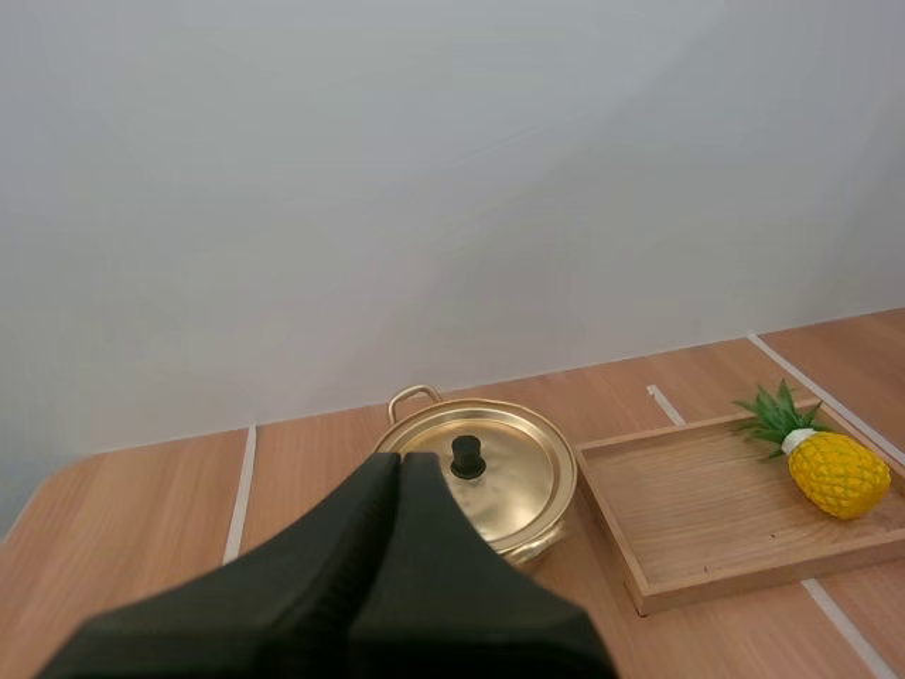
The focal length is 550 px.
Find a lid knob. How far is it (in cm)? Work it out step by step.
Location: (470, 466)
Edge pixels: (468, 436), (468, 478)
Size in the image = 478 - 436 = 42 px
Physical size: about 3.3 cm
Distance from the camera = focal length * physical size / size in the image = 550 * 3.3 / 42 = 43.2 cm
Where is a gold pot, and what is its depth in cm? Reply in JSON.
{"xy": [506, 463], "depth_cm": 43.7}
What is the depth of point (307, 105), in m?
0.454
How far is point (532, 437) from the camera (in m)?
0.471
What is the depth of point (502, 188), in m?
0.527
